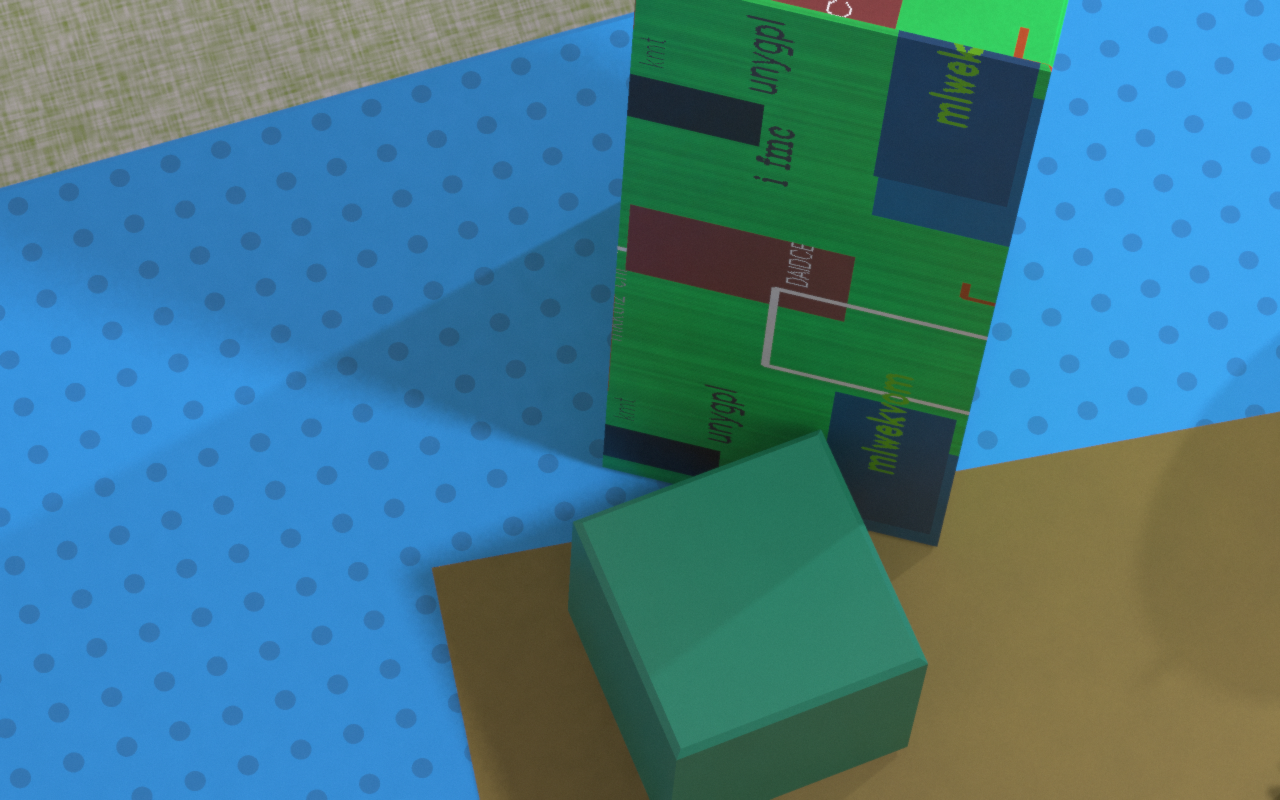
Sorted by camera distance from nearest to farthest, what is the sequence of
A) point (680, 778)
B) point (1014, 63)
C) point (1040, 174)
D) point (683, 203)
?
point (1014, 63) < point (683, 203) < point (680, 778) < point (1040, 174)

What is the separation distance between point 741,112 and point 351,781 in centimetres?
20.2

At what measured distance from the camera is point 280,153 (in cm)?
108.6

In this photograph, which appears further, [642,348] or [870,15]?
[642,348]

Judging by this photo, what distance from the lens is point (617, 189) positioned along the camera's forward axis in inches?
42.72

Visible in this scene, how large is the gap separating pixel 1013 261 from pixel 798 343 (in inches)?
4.53

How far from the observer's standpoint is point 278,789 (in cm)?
103.2

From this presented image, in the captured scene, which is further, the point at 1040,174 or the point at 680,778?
the point at 1040,174

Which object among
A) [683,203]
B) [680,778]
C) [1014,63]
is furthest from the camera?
[680,778]

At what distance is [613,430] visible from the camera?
1.040 metres

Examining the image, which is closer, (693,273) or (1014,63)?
(1014,63)

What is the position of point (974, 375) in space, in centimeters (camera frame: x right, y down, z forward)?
(6.3, -0.5, 97.3)

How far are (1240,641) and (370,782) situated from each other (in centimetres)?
17.8

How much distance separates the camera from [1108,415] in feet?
3.508

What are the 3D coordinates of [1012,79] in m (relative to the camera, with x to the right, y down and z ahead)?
(0.062, -0.053, 0.859)

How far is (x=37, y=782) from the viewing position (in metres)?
1.031

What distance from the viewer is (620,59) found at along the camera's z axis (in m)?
1.097

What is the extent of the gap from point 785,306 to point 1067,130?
0.149m

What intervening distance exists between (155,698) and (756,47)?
9.31 inches

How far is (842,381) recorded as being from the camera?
3.249 feet

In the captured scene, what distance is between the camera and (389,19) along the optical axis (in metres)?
1.899

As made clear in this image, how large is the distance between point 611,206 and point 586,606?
10.2cm

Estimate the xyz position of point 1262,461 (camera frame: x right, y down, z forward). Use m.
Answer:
(0.128, 0.013, 1.066)
